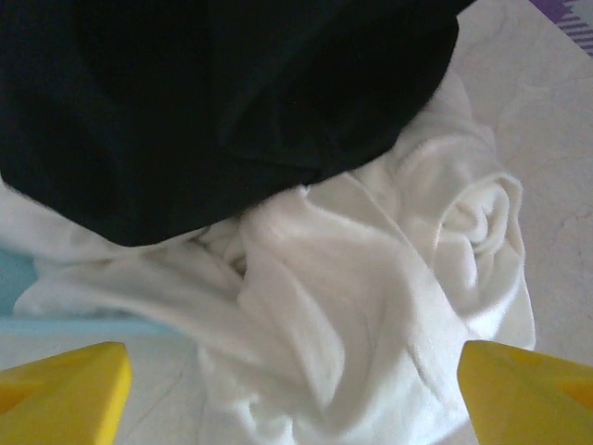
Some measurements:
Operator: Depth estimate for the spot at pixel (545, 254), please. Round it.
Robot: 28 cm
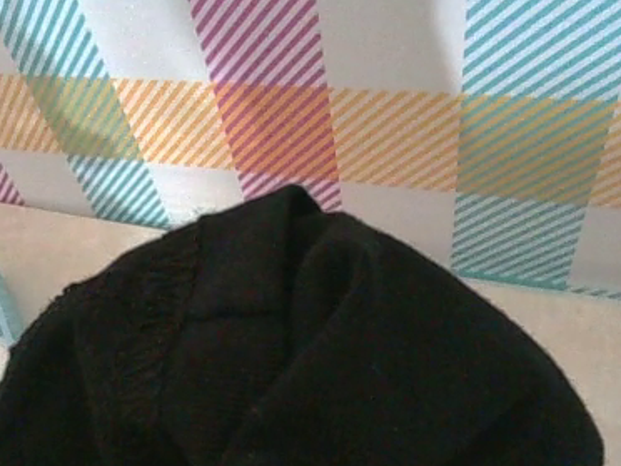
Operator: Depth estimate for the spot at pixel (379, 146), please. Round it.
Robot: 48 cm
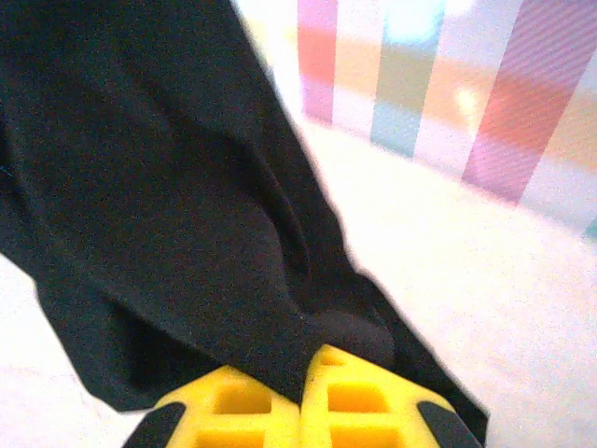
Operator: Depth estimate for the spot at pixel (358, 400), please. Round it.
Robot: 7 cm
